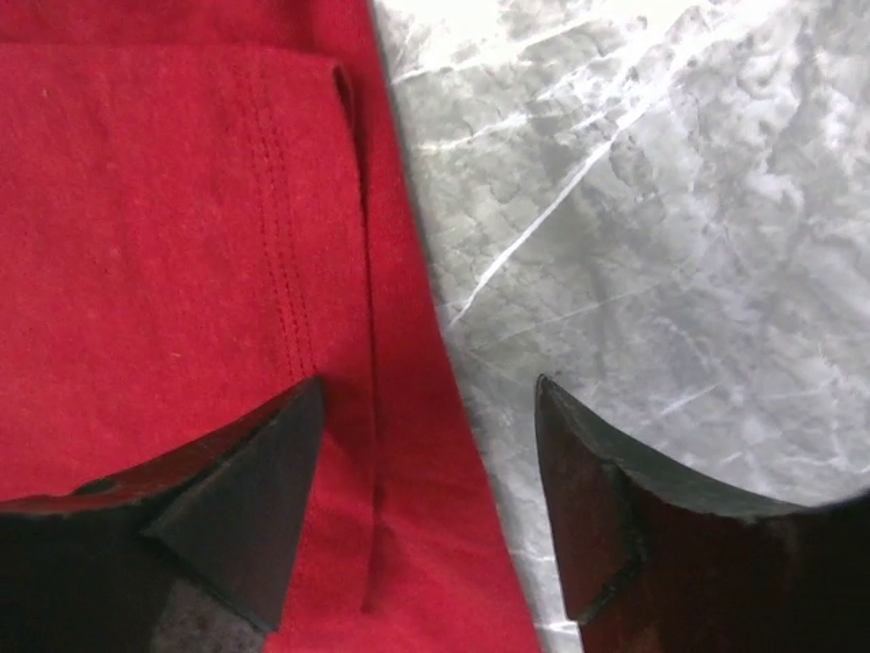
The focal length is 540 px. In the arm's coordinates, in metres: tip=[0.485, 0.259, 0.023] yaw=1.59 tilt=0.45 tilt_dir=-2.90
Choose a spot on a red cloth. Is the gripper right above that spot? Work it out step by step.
Red cloth: pixel (210, 245)
Where the gripper would land: (426, 389)
Gap right in the image ≈ -0.053 m
Gap up in the image ≈ 0.041 m
Image right, in the arm's axes = (cos(yaw), sin(yaw)) = (cos(1.59), sin(1.59)) = (-0.019, 1.000)
Image up, in the arm's axes = (-sin(yaw), cos(yaw)) = (-1.000, -0.019)
Move = gap right * image right + gap up * image up = -0.053 * (-0.019, 1.000) + 0.041 * (-1.000, -0.019) = (-0.040, -0.054) m
Target = tip + move = (0.485, 0.259) + (-0.040, -0.054) = (0.445, 0.205) m
Length of the move = sqrt((-0.040)^2 + (-0.054)^2) = 0.067 m
Lined up (within 0.02 m)? 0.067 >= 0.02, so no
